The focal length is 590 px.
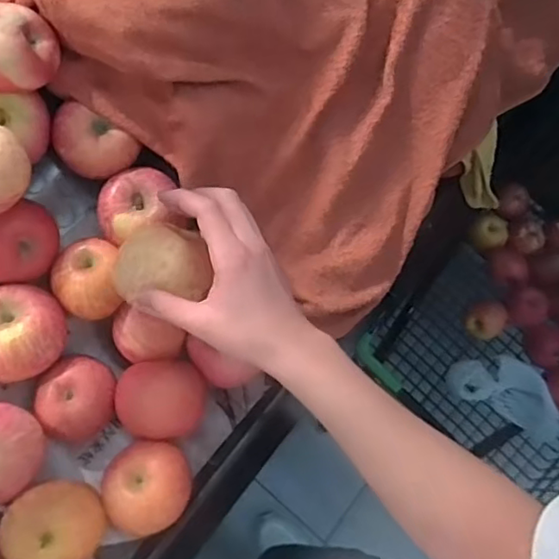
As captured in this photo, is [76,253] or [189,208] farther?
[76,253]

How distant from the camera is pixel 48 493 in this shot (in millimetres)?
488

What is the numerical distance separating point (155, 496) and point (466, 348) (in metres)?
0.715

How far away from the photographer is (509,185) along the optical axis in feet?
3.714

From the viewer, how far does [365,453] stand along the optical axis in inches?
17.42

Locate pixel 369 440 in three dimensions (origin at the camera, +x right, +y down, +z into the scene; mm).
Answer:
(63, 112, 438)

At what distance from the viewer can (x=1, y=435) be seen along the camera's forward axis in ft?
1.581

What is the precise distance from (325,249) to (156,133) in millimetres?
189

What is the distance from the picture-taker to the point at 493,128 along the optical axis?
584 mm

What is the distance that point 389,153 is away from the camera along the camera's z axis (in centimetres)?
53.9

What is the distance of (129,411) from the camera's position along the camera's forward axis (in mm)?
513

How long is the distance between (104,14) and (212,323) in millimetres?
258

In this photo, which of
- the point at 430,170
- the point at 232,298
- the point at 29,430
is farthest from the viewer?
the point at 430,170

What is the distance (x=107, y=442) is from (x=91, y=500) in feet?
0.225

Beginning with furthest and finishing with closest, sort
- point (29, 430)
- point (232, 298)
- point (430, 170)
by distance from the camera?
point (430, 170) → point (29, 430) → point (232, 298)

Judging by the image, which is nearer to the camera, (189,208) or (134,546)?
(189,208)

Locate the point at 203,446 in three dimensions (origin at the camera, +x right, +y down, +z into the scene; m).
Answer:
(-0.072, 0.150, 0.555)

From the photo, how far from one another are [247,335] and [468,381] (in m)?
0.687

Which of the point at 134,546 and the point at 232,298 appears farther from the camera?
the point at 134,546

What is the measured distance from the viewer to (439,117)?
53.7 centimetres

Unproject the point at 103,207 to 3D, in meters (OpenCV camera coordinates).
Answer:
(-0.161, -0.068, 0.528)

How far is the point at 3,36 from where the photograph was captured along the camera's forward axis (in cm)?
43.7

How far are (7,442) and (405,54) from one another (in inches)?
18.57
